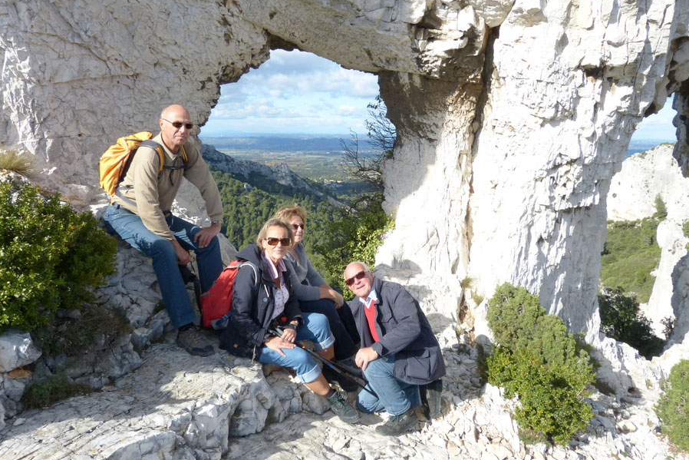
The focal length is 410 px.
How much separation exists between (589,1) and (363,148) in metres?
6.15

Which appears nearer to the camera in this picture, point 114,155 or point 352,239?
point 114,155

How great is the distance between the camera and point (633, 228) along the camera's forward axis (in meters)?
40.7

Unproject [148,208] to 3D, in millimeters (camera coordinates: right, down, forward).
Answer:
(-1971, -216, 4070)

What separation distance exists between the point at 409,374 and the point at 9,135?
19.1ft

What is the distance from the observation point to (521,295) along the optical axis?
6.97 meters

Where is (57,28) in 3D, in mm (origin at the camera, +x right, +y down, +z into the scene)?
(-3797, -2666, 5340)

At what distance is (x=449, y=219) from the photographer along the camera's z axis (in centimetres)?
818

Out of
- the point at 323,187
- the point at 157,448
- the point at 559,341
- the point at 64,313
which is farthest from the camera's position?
the point at 323,187

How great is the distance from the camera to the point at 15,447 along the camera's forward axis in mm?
2828

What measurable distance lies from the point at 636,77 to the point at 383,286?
5.90 metres

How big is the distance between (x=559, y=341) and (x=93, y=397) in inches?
235

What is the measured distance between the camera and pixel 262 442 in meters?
3.78

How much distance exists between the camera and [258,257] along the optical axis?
13.2 ft

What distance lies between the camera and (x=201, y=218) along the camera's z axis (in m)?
7.24

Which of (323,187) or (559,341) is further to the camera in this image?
(323,187)

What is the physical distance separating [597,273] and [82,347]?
31.3 feet

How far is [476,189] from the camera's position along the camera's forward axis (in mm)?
8087

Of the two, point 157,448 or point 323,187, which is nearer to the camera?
point 157,448

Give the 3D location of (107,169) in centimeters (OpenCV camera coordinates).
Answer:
(-254, -65, 434)

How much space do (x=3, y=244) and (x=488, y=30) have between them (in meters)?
7.35

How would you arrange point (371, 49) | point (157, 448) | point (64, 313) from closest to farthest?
point (157, 448) → point (64, 313) → point (371, 49)

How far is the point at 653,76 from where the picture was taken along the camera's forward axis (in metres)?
6.75
